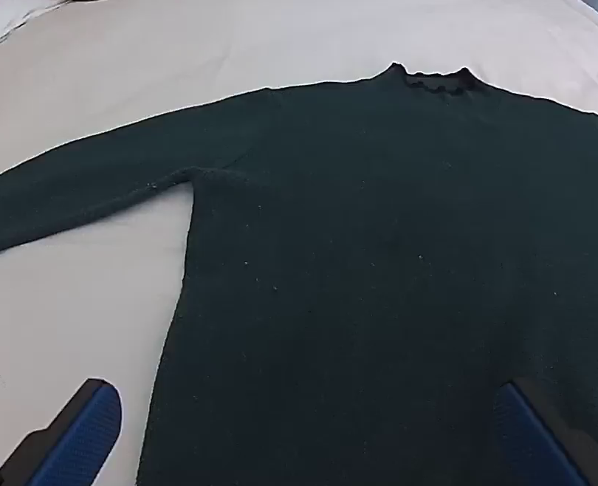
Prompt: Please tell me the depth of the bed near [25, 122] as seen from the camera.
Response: 51.5 cm

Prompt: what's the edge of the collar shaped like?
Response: It has a wavy, scalloped edge.

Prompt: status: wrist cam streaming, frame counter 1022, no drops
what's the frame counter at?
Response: The frame counter is at 1022.

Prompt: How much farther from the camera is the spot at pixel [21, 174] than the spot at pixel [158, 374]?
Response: 16.4 cm

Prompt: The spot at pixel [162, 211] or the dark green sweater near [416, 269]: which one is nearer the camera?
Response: the dark green sweater near [416, 269]

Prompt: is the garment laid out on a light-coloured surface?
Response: Yes, it is.

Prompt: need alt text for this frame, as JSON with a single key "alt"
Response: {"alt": "Dark green long-sleeved sweater spread flat on a pale sheet, with blue gripper pads at the lower corners"}

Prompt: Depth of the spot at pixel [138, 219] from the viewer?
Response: 36.3 cm

